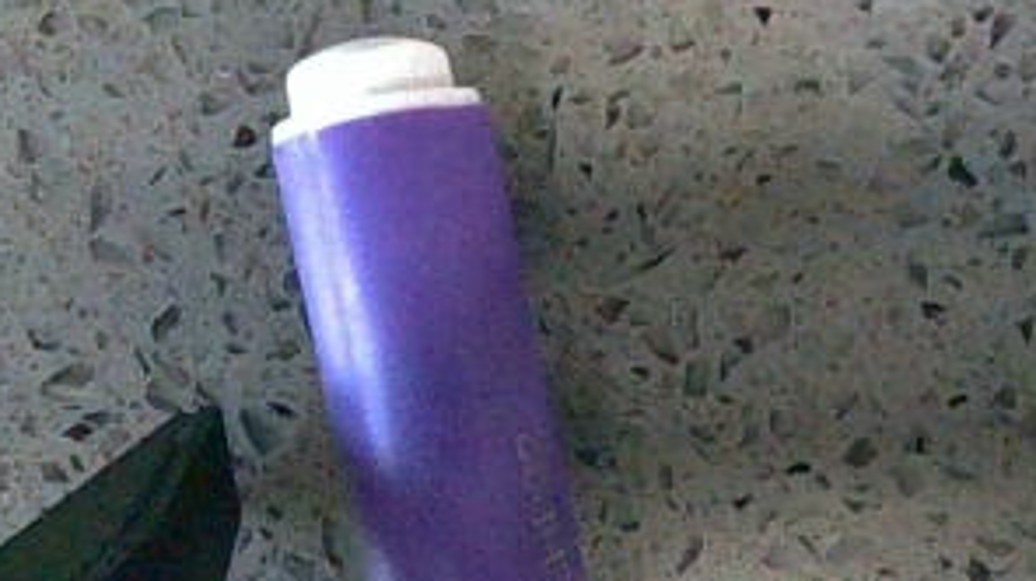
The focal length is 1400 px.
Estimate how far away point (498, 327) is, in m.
0.096
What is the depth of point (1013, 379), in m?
0.104
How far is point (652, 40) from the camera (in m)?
0.106
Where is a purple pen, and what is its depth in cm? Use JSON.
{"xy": [390, 159], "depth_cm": 9.3}
